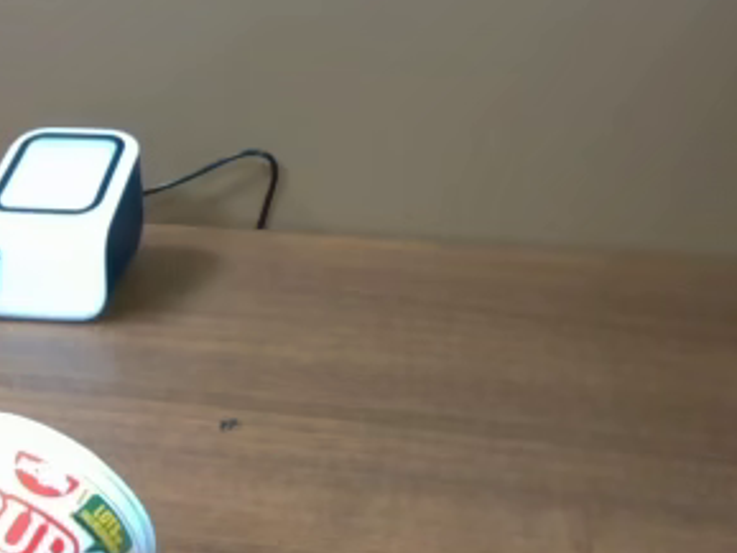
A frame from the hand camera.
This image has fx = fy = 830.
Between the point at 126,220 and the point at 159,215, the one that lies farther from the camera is the point at 159,215.
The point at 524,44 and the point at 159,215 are 30.5 centimeters apart.
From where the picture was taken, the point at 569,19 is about 55.3 centimeters away.
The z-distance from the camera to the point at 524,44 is 56.4 centimeters.
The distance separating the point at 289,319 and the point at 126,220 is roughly 12.4 centimeters.
